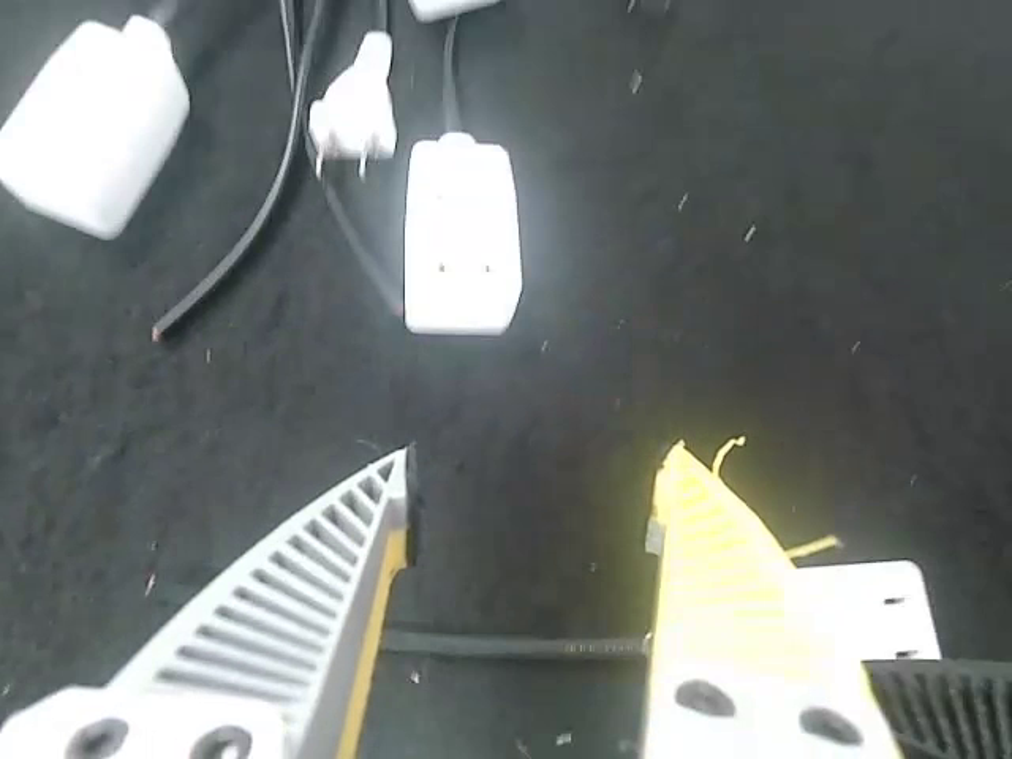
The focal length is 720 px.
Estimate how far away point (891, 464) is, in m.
0.20
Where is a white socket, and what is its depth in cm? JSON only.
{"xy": [460, 237], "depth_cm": 19.0}
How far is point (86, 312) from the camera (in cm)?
19.6
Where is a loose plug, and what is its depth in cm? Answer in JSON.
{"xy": [351, 119], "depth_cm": 21.0}
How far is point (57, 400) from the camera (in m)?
0.19
